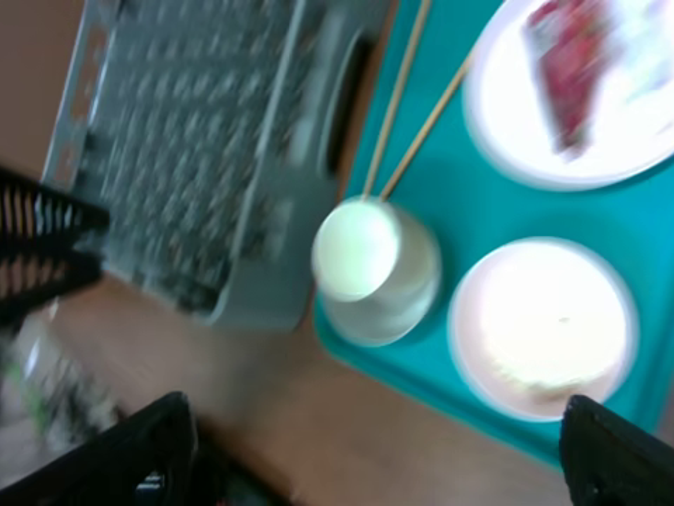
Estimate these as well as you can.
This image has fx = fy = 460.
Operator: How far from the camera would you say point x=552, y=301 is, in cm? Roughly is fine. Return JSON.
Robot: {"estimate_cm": 32}
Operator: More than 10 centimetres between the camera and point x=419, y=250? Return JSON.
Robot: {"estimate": true}
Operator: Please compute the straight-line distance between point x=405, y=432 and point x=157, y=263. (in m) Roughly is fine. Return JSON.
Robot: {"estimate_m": 0.41}
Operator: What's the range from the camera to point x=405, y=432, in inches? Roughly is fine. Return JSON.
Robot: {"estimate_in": 16}
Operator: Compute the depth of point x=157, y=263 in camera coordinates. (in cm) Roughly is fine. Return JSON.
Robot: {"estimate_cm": 64}
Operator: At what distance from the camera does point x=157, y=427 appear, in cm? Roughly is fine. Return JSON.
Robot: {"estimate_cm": 8}
